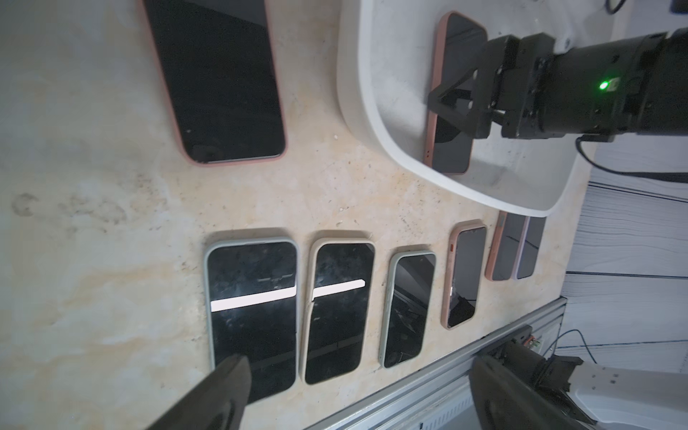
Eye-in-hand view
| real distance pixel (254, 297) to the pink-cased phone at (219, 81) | 15.5 cm |
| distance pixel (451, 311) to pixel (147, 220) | 37.1 cm |
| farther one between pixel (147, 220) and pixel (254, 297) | Pixel (254, 297) |
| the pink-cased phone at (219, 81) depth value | 16.4 cm |
